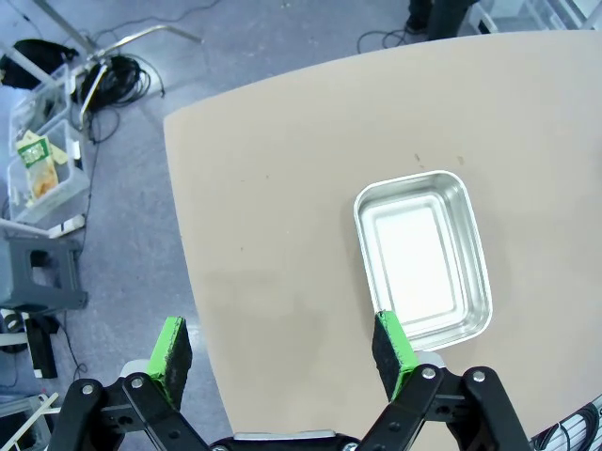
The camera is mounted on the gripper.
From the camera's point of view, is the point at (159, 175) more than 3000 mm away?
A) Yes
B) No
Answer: B)
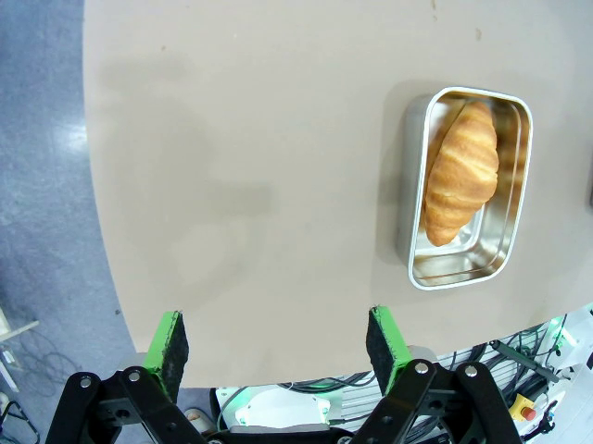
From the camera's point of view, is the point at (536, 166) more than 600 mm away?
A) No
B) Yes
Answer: A)
